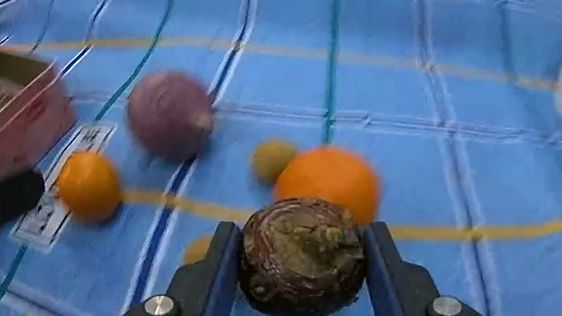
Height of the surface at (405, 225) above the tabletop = 0 millimeters
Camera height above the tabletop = 155 millimeters
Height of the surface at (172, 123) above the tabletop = 31 millimeters
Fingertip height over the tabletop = 41 millimeters
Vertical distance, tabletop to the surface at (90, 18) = 17 millimeters
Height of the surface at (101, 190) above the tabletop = 19 millimeters
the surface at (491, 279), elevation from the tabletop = 0 millimeters
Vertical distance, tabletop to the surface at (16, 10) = 25 millimeters
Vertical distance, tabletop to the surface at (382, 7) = 25 millimeters
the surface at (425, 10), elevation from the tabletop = 26 millimeters
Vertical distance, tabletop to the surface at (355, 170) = 31 millimeters
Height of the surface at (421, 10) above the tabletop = 26 millimeters
